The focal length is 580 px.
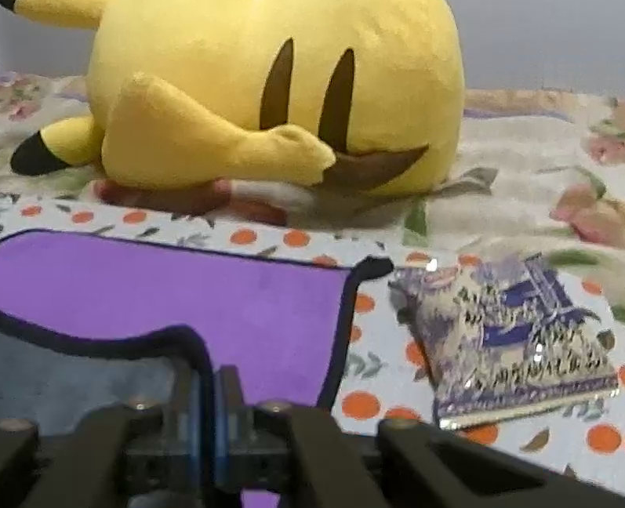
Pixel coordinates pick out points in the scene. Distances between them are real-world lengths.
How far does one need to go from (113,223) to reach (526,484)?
45.2 centimetres

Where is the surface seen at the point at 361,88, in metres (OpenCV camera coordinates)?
(0.045, -0.140, 0.482)

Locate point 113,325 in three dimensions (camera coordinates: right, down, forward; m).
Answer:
(-0.124, 0.046, 0.348)

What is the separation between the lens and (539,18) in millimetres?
1377

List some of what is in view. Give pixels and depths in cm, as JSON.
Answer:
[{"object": "towel", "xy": [173, 302], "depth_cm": 37.4}, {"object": "purple snack bag", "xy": [510, 340], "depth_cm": 31.4}]

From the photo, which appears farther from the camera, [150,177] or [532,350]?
[150,177]

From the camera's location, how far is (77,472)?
0.069 m

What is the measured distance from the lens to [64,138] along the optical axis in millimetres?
620

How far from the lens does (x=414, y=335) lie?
35.9 cm

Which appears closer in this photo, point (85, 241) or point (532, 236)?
point (85, 241)

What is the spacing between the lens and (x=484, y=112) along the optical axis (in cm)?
75.0

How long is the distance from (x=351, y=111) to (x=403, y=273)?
177mm

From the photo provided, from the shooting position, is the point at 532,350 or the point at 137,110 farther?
the point at 137,110

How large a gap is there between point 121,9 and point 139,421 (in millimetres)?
541

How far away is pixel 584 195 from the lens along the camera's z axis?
1.872 ft

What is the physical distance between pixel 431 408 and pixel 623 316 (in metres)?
0.196

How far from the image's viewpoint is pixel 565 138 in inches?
27.41

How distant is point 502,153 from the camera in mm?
651
